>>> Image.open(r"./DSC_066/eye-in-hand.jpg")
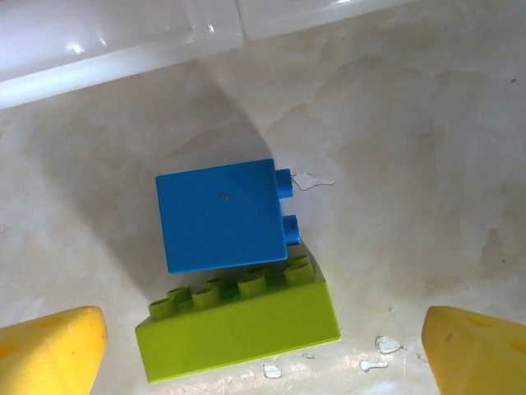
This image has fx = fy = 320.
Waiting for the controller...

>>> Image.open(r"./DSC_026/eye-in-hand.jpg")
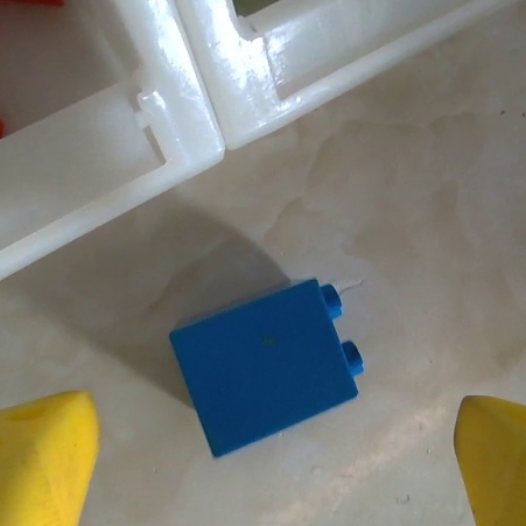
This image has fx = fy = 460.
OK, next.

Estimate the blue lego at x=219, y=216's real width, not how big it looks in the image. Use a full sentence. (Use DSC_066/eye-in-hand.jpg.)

The blue lego at x=219, y=216 is approximately 39 mm in width.

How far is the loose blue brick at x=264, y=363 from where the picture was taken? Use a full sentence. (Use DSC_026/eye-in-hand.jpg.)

Seen from the camera, the loose blue brick at x=264, y=363 lies at a depth of 110 mm.

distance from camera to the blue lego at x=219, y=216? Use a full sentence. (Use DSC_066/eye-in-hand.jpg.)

Along the camera's viewing axis, the blue lego at x=219, y=216 is 101 mm out.

